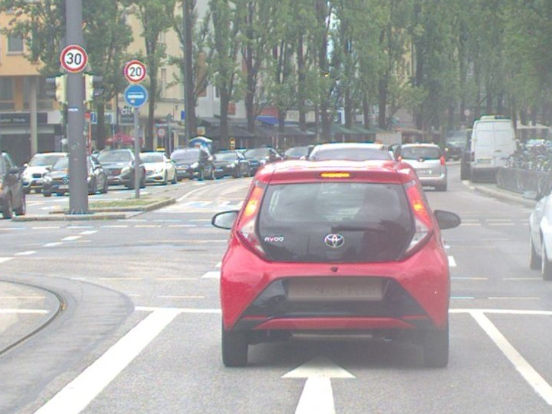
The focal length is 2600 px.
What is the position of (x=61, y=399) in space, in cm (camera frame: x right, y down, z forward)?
(-128, 115, 1567)

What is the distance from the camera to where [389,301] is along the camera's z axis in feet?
57.2

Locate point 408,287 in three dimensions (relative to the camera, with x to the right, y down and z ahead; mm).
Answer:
(893, 537, 17438)

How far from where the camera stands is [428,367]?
1813cm

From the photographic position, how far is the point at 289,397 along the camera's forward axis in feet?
52.5

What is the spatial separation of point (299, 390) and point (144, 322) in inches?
243

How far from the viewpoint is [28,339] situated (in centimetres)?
2085

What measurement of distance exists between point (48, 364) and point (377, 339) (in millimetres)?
2352

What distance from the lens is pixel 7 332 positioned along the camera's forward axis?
2169 centimetres

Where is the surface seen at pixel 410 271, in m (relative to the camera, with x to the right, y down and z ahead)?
(0.90, 0.43, 17.43)

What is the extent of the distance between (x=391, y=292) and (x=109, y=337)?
392cm

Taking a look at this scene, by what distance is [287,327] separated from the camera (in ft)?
56.7

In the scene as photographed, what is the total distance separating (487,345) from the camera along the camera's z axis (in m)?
20.2

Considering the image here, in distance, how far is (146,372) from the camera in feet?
58.4

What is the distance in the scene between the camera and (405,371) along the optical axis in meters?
18.0
